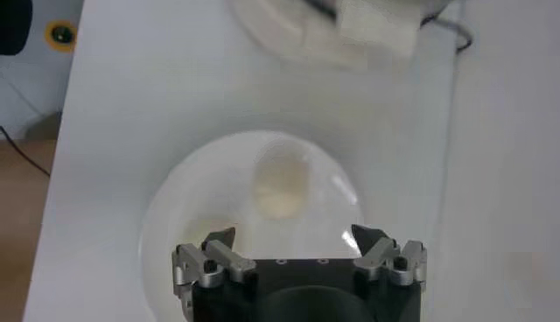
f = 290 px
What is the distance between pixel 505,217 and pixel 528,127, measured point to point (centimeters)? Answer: Approx. 13.6 cm
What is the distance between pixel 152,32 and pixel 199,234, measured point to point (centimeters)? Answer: Approx. 26.9 cm
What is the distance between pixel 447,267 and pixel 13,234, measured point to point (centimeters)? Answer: Approx. 117.7 cm
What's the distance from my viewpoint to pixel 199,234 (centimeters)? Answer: Approx. 38.0 cm
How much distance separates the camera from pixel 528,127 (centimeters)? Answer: Approx. 41.6 cm
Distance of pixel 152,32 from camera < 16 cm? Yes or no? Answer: No
